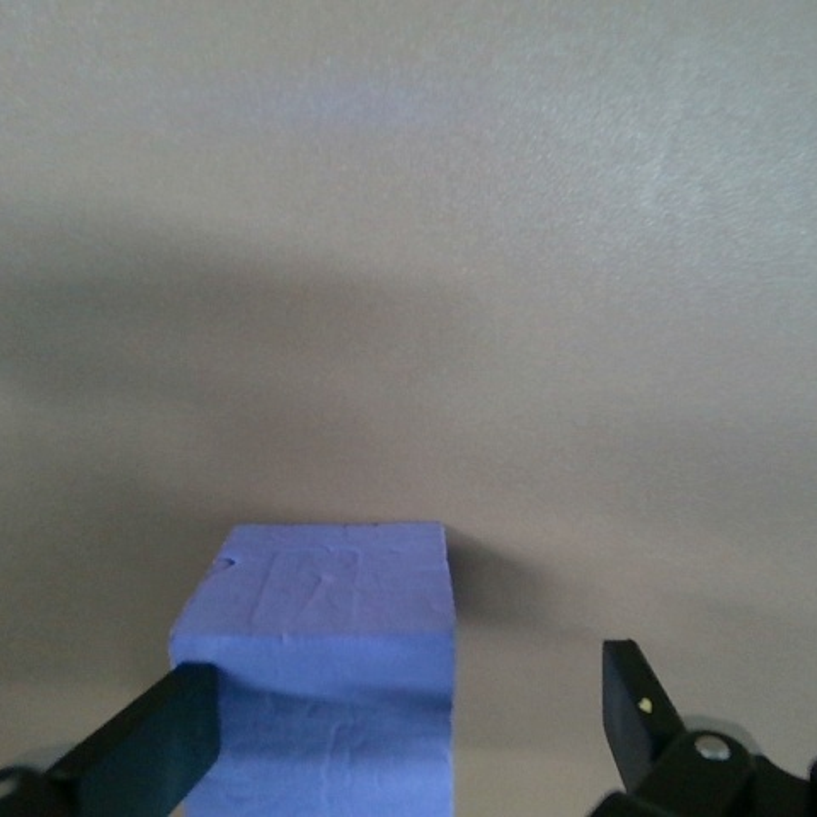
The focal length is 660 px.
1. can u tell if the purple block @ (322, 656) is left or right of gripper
left
